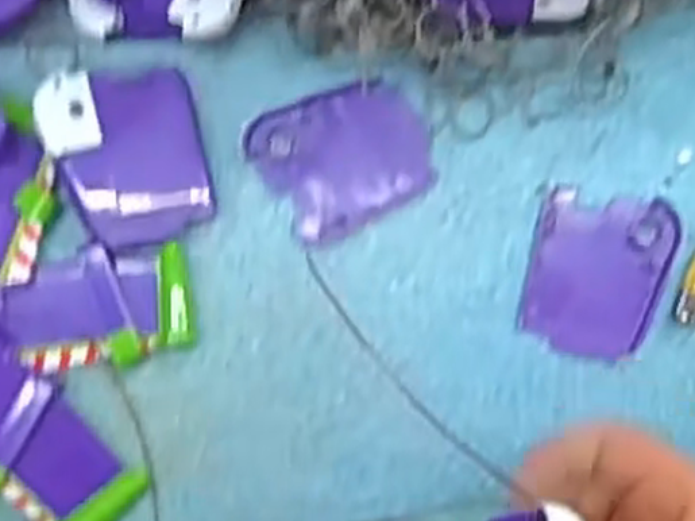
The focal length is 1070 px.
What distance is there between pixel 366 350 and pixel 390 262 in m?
0.034

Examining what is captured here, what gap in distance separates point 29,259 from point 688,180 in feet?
0.797

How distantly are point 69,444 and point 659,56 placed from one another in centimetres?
26.2

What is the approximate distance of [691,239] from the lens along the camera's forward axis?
38.8cm

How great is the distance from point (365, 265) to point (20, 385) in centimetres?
12.7

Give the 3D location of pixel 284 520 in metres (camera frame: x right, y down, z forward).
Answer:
(-0.022, 0.094, 0.394)

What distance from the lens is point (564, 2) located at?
371 mm

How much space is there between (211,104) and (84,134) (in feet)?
0.156

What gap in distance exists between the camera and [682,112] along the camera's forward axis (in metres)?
0.401

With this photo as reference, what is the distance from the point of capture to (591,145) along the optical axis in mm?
399

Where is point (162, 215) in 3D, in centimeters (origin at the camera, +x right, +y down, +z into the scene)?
(-6.5, -1.6, 38.6)

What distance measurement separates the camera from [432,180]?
1.313 feet

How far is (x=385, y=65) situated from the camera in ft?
1.313

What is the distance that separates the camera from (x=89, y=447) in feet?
1.280

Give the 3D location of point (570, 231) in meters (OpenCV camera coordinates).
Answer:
(0.084, -0.011, 0.396)

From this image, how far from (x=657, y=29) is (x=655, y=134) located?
4.3cm

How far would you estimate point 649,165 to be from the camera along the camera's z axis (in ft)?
1.303

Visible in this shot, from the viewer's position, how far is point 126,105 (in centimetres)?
38.6
